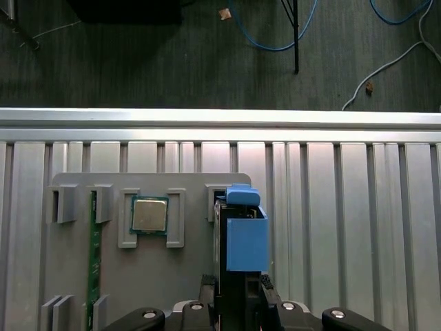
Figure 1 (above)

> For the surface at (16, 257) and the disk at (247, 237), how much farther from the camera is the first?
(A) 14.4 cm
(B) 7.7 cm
A
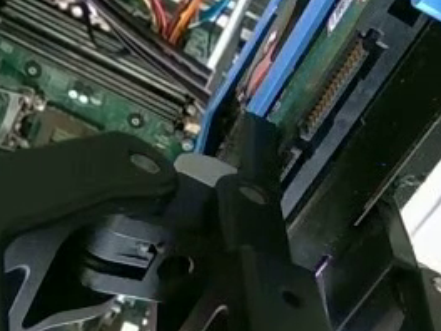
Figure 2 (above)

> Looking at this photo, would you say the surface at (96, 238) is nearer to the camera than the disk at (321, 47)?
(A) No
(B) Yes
B
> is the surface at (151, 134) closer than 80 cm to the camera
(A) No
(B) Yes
B
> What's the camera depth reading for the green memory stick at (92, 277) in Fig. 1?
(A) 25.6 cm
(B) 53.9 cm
A
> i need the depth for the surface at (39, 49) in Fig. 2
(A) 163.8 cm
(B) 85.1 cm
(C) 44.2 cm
C
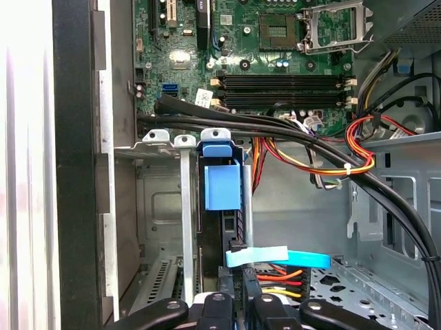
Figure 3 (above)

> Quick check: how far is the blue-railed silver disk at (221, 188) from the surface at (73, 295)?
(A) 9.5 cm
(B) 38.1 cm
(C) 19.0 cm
A
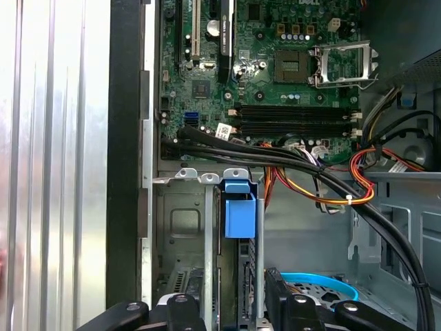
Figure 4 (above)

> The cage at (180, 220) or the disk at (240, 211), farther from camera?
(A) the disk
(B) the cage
B
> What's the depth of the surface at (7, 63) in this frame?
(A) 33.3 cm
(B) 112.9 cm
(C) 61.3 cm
A
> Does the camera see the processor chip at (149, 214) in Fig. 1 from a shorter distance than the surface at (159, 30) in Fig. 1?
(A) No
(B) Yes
B
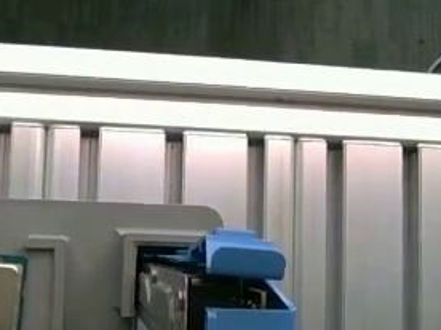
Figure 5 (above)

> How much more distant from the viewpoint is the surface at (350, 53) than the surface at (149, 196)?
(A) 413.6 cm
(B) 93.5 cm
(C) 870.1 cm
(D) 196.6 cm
B
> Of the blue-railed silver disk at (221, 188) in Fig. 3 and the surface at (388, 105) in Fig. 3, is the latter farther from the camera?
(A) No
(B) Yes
B
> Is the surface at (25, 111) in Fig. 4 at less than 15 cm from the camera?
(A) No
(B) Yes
A
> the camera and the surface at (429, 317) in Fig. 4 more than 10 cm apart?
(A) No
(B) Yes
B
